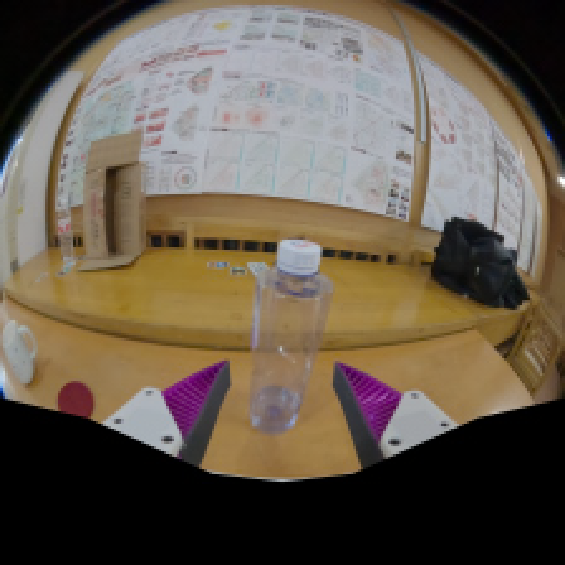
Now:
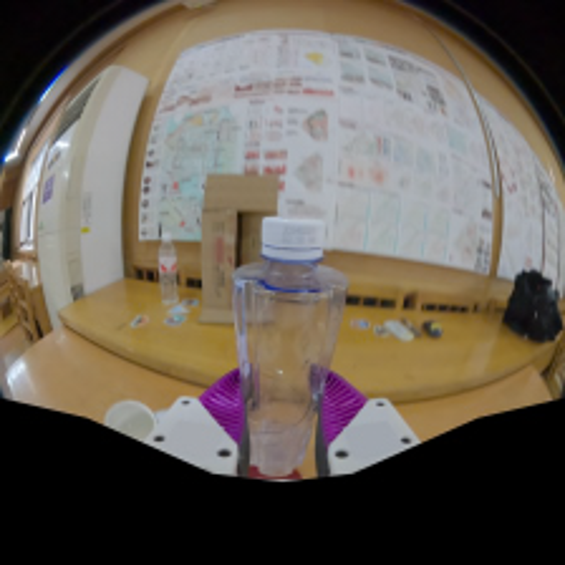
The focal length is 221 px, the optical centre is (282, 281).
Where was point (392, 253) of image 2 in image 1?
[269, 193]
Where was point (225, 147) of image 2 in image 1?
[121, 116]
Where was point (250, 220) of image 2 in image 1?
[120, 175]
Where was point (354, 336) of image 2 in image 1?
[202, 275]
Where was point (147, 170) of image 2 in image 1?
[66, 148]
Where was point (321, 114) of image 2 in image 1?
[207, 71]
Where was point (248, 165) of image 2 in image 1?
[135, 127]
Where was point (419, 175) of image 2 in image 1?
[307, 113]
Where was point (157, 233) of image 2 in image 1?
[68, 201]
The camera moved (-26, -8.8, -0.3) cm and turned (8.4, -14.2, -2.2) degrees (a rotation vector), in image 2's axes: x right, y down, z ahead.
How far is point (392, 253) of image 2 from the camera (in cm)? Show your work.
Match in image 1: (269, 193)
Lens distortion: too large to triangulate
Depth by eye ~ 74.7 cm
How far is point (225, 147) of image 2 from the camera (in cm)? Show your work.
Match in image 1: (121, 116)
Lens distortion: too large to triangulate
Depth by eye ~ 71.4 cm
